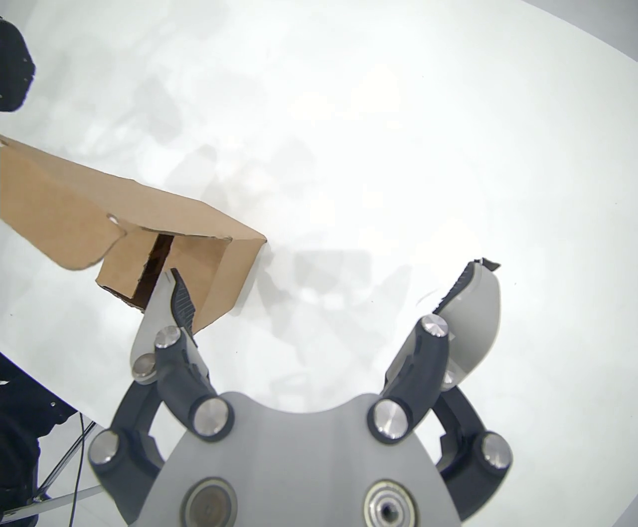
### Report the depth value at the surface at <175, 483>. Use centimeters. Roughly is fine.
about 5 cm

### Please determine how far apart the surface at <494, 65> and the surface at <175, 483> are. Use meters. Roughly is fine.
about 0.33 m

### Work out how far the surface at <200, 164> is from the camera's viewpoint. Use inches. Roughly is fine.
about 9 in

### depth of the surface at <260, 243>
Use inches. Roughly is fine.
about 9 in

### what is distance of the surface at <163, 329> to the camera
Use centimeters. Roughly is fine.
about 9 cm

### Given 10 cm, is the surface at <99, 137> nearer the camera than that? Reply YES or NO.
NO

